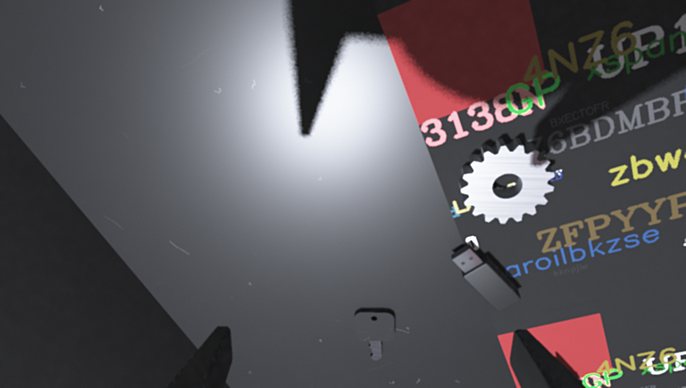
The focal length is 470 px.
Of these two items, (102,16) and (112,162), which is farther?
(112,162)

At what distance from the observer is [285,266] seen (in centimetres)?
27.8

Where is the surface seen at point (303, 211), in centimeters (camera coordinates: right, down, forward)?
(-2.1, 0.9, 25.6)

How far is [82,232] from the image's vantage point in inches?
19.93

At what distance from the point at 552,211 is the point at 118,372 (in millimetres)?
457

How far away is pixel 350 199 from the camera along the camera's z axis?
0.820 ft

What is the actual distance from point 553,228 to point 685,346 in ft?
0.406

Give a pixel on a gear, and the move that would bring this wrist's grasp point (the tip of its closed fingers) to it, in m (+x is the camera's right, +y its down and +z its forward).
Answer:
[498, 165], offset (0.064, -0.064, 0.065)

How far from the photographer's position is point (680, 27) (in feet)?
0.633

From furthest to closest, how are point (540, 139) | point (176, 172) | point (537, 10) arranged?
point (176, 172) → point (540, 139) → point (537, 10)

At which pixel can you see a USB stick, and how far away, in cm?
(486,278), 25.7 cm

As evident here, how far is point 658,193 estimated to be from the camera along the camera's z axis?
0.232 metres

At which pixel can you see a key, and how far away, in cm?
(374,327), 29.2 cm

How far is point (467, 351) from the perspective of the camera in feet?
0.986

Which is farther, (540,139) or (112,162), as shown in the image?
(112,162)

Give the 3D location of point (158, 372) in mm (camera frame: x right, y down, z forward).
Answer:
(-211, 204, 539)

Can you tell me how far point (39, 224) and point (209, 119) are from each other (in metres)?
0.331

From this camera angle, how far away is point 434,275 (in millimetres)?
271

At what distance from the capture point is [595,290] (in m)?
0.266

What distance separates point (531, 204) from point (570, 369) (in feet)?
0.448
